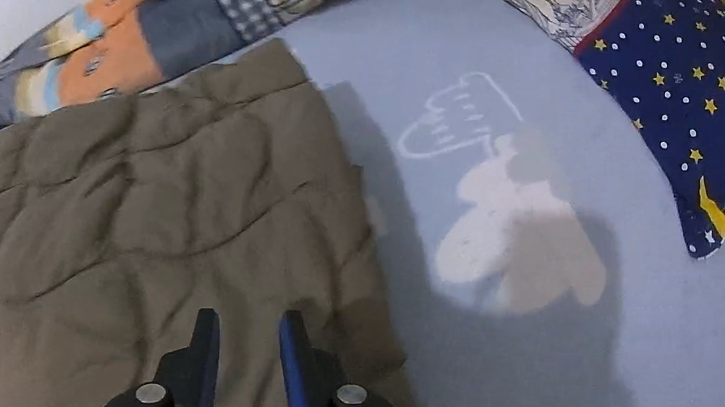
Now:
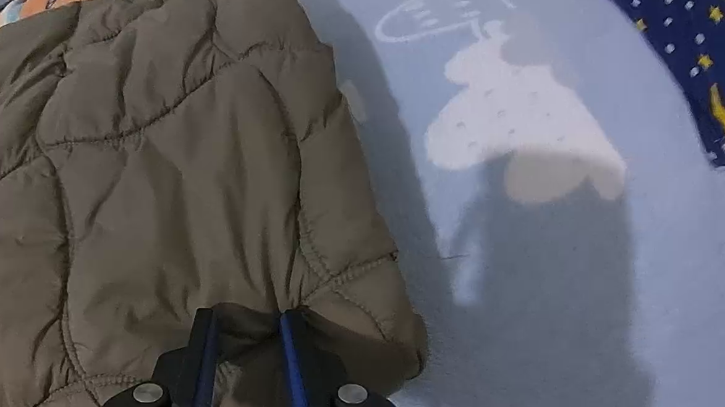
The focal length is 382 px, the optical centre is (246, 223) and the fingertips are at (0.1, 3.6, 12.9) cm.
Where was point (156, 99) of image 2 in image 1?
[221, 226]
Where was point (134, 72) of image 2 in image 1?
[201, 198]
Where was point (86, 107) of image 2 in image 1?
[158, 224]
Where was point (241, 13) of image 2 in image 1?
[292, 148]
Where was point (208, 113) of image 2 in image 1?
[266, 243]
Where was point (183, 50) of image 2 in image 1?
[243, 183]
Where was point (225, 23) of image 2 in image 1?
[279, 157]
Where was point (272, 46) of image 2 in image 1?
[318, 186]
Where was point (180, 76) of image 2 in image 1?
[242, 207]
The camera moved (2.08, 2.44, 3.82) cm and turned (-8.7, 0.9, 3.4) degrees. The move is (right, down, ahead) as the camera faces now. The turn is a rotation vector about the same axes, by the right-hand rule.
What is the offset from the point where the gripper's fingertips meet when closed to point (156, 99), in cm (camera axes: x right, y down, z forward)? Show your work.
Same point in image 1: (221, 226)
Lens distortion: too large to triangulate
Depth by eye ≈ 14.3 cm
Right of the camera ≈ -3.6 cm
Down from the camera ≈ -4.9 cm
From the fingertips = (right, down, depth) − fingertips = (-3.6, -4.9, 14.3) − (0.1, 3.6, 12.9) = (-3.7, -8.5, 1.4) cm
Is that point where the fingertips would close? no
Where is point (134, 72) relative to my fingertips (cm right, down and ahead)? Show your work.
Same point in image 1: (201, 198)
Lens distortion: too large to triangulate
Depth by eye ≈ 15.0 cm
Right of the camera ≈ -4.8 cm
Down from the camera ≈ -6.5 cm
From the fingertips = (right, down, depth) − fingertips = (-4.8, -6.5, 15.0) − (0.1, 3.6, 12.9) = (-4.9, -10.1, 2.1) cm
Is that point where the fingertips would close? no
